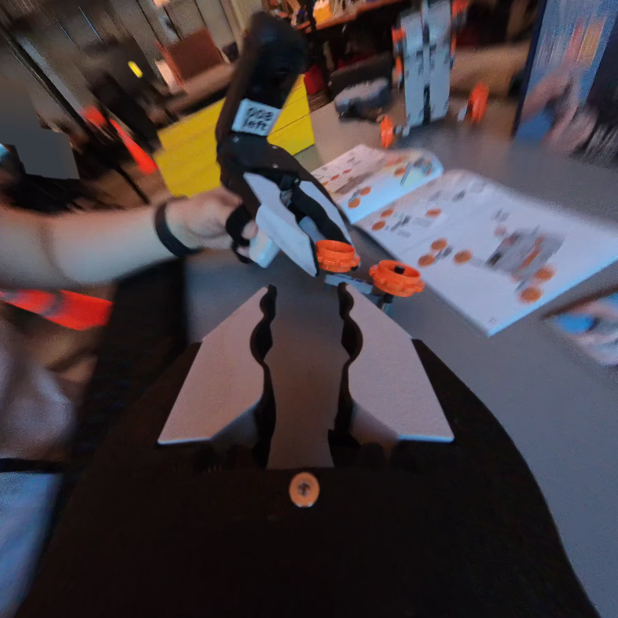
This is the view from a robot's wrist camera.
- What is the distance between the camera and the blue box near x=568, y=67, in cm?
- 22.4 centimetres
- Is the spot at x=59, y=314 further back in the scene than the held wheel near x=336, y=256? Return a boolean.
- True
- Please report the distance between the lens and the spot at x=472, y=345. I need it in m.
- 0.172 metres
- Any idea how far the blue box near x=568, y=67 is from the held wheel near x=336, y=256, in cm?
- 26.9 centimetres
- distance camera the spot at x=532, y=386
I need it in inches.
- 5.8 inches
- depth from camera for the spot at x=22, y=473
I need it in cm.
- 21.0 centimetres
